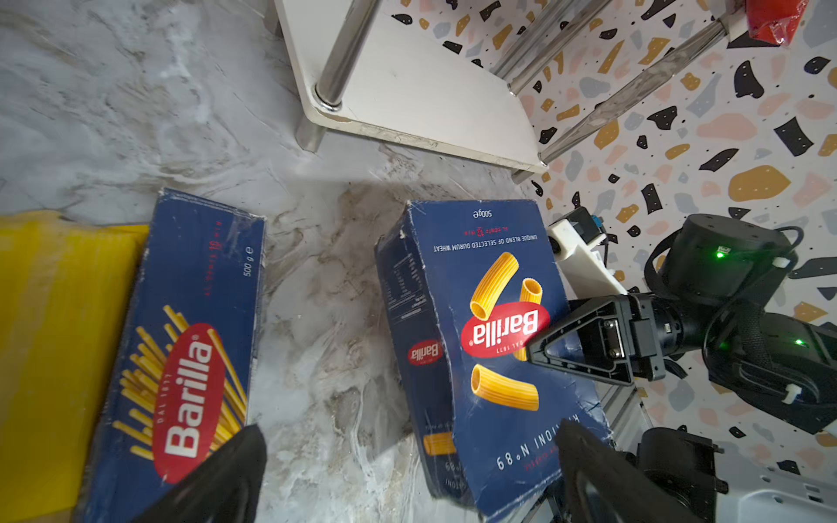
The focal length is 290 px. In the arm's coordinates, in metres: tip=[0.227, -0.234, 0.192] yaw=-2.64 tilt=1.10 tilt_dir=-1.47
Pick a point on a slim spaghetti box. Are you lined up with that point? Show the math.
Slim spaghetti box: pixel (190, 290)
Where the gripper would land, going straight down: (271, 440)
Error right in the image ≈ -0.077 m
Error up in the image ≈ 0.082 m
Image right, in the arm's axes = (cos(yaw), sin(yaw)) = (cos(-2.64), sin(-2.64)) = (-0.877, -0.481)
Image up, in the arm's axes = (-sin(yaw), cos(yaw)) = (0.481, -0.877)
Move = error right × image right + error up × image up = -0.077 × (-0.877, -0.481) + 0.082 × (0.481, -0.877) = (0.107, -0.035) m
Goal = tip + move = (0.227, -0.234) + (0.107, -0.035) = (0.334, -0.269) m
Length of the move = √(0.107² + (-0.035)²) = 0.113 m
Lined up (within 0.02 m)? 0.113 ≥ 0.02, so no
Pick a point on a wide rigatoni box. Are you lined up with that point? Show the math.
Wide rigatoni box: pixel (480, 334)
Where the gripper would land, going straight down: (271, 440)
Error right in the image ≈ 0.101 m
Error up in the image ≈ 0.064 m
Image right, in the arm's axes = (cos(yaw), sin(yaw)) = (cos(-2.64), sin(-2.64)) = (-0.877, -0.481)
Image up, in the arm's axes = (-sin(yaw), cos(yaw)) = (0.481, -0.877)
Move = error right × image right + error up × image up = 0.101 × (-0.877, -0.481) + 0.064 × (0.481, -0.877) = (-0.058, -0.105) m
Goal = tip + move = (0.227, -0.234) + (-0.058, -0.105) = (0.169, -0.339) m
Length of the move = √((-0.058)² + (-0.105)²) = 0.120 m
Lined up (within 0.02 m)? 0.120 ≥ 0.02, so no
